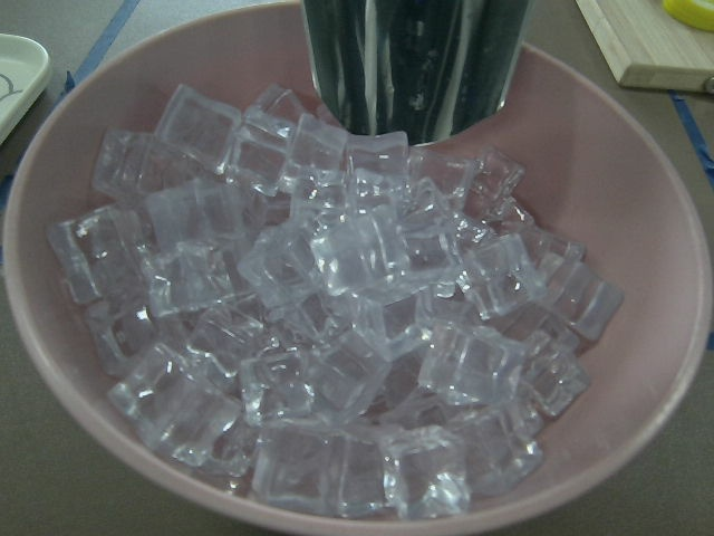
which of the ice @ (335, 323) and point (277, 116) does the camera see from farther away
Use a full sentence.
When the ice @ (335, 323) and point (277, 116) are compared by camera distance, the farther is point (277, 116).

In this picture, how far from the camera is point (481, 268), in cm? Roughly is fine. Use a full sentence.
Point (481, 268) appears at a camera distance of 18 cm.

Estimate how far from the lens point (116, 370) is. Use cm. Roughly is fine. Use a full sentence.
The depth of point (116, 370) is 14 cm.

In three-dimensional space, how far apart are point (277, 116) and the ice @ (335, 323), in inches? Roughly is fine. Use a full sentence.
As the crow flies, point (277, 116) to the ice @ (335, 323) is 4 in.

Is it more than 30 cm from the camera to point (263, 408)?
No

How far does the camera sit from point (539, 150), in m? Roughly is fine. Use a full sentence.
The camera is separated from point (539, 150) by 0.22 m.

